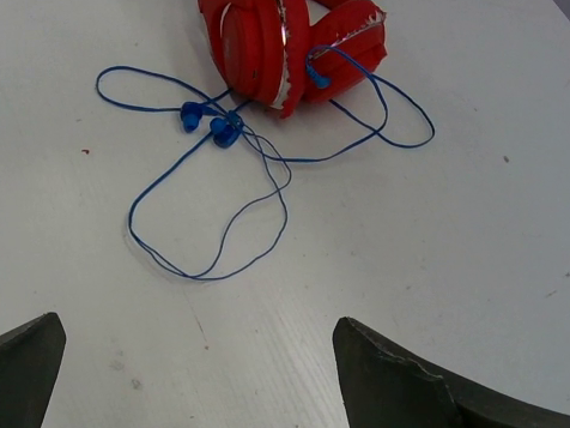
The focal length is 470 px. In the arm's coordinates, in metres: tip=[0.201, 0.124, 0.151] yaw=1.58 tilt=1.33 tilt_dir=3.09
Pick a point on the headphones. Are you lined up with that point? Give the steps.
Headphones: at (262, 38)
Where the gripper would land if lowered straight down: (148, 401)
Offset right in the image ~ 0.051 m
Offset up in the image ~ 0.229 m
Image right, in the arm's axes = (cos(yaw), sin(yaw)) = (cos(1.58), sin(1.58)) = (-0.009, 1.000)
Image up, in the arm's axes = (-sin(yaw), cos(yaw)) = (-1.000, -0.009)
Move = offset right * image right + offset up * image up = 0.051 * (-0.009, 1.000) + 0.229 * (-1.000, -0.009) = (-0.229, 0.049) m
New position = tip + move = (0.201, 0.124) + (-0.229, 0.049) = (-0.028, 0.173) m
Distance to move = sqrt((-0.229)**2 + 0.049**2) = 0.234 m
Lined up (within 0.02 m)? 0.234 >= 0.02, so no
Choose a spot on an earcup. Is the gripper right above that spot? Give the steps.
Earcup: at (353, 26)
Where the gripper would land if lowered straight down: (148, 401)
Offset right in the image ~ 0.111 m
Offset up in the image ~ 0.239 m
Image right, in the arm's axes = (cos(yaw), sin(yaw)) = (cos(1.58), sin(1.58)) = (-0.009, 1.000)
Image up, in the arm's axes = (-sin(yaw), cos(yaw)) = (-1.000, -0.009)
Move = offset right * image right + offset up * image up = 0.111 * (-0.009, 1.000) + 0.239 * (-1.000, -0.009) = (-0.240, 0.109) m
New position = tip + move = (0.201, 0.124) + (-0.240, 0.109) = (-0.039, 0.233) m
Distance to move = sqrt((-0.240)**2 + 0.109**2) = 0.264 m
Lined up (within 0.02 m)? 0.264 >= 0.02, so no
